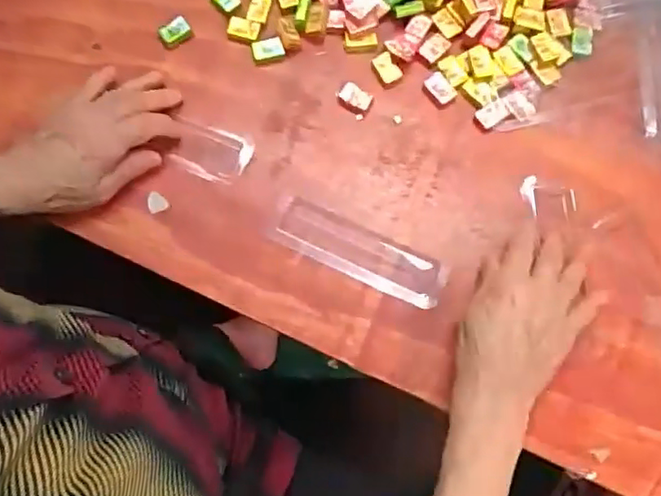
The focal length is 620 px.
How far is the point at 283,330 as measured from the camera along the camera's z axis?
1.518 feet

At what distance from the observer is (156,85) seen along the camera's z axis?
50.2 cm

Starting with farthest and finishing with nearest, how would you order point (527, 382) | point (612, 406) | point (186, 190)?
point (186, 190) → point (612, 406) → point (527, 382)

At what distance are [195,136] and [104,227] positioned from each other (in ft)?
0.33

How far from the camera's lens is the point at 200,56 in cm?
52.5

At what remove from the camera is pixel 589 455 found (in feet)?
1.44

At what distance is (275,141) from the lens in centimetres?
50.0

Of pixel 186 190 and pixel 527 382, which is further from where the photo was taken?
pixel 186 190

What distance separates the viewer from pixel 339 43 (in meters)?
0.52

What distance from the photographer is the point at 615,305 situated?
0.46 m

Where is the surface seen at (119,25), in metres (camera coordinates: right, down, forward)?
(-0.179, -0.188, 0.529)

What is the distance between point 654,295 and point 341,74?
29.7cm

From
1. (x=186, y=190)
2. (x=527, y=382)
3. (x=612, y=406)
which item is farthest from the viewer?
(x=186, y=190)

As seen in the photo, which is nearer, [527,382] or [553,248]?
[527,382]

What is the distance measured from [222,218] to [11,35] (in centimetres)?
24.9

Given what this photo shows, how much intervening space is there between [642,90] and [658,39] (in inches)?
1.71

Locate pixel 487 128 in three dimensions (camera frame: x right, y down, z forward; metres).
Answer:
(0.126, -0.096, 0.502)

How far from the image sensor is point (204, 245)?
1.565 ft

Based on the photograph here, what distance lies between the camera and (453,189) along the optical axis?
1.607ft

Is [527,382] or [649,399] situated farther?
[649,399]

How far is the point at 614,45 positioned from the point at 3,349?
501mm

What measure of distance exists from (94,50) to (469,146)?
31.9 cm

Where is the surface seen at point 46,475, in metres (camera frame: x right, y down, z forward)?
(-0.128, 0.102, 0.282)
